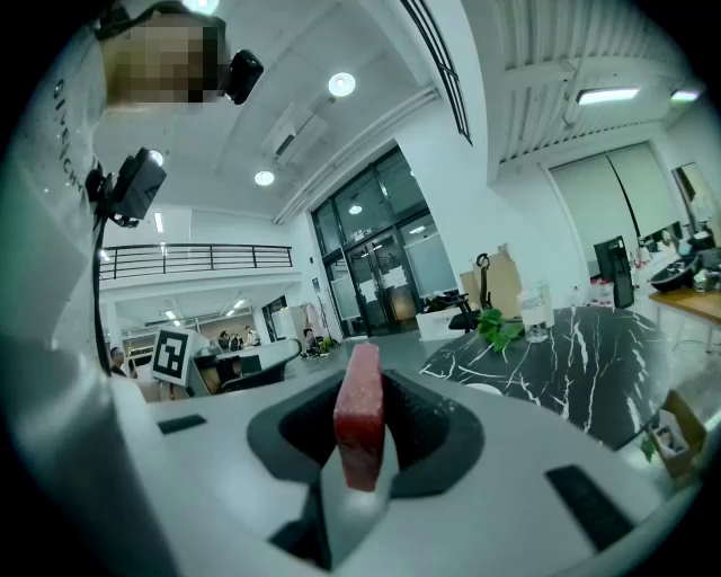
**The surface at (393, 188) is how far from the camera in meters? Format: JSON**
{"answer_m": 3.91}

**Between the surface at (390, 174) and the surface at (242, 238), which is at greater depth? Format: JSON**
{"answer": "surface at (242, 238)"}

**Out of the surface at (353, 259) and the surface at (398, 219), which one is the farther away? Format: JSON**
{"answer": "surface at (353, 259)"}

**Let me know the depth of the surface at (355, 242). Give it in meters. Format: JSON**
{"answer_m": 4.51}

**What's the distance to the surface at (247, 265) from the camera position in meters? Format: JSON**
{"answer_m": 4.60}

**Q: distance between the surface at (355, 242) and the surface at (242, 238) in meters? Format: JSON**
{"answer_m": 3.62}

